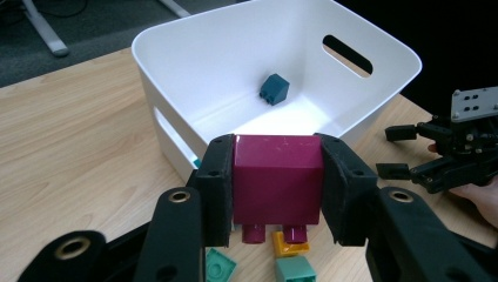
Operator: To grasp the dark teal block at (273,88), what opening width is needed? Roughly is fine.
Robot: 0.04 meters
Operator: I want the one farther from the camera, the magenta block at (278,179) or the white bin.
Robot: the white bin
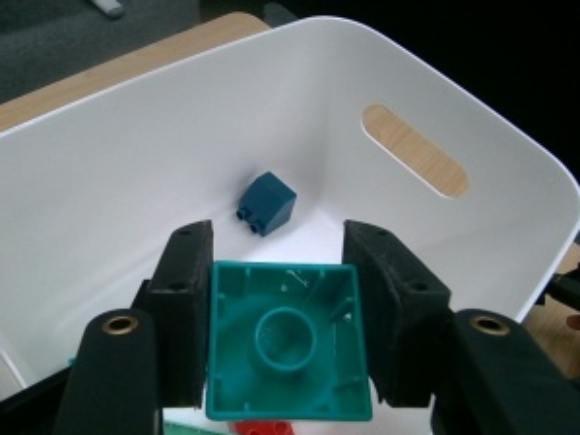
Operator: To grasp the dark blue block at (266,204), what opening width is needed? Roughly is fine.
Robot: 0.04 meters
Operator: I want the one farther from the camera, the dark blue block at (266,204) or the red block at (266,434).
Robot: the dark blue block
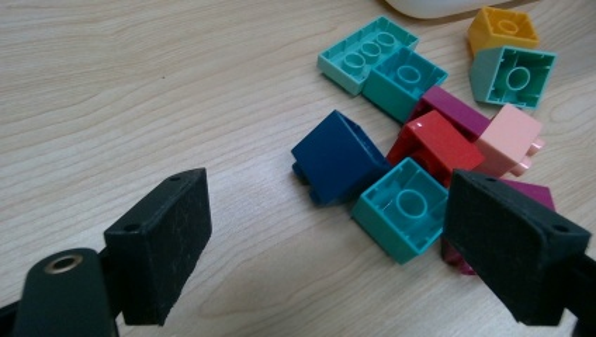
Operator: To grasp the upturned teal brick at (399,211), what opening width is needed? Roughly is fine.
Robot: 0.04 meters
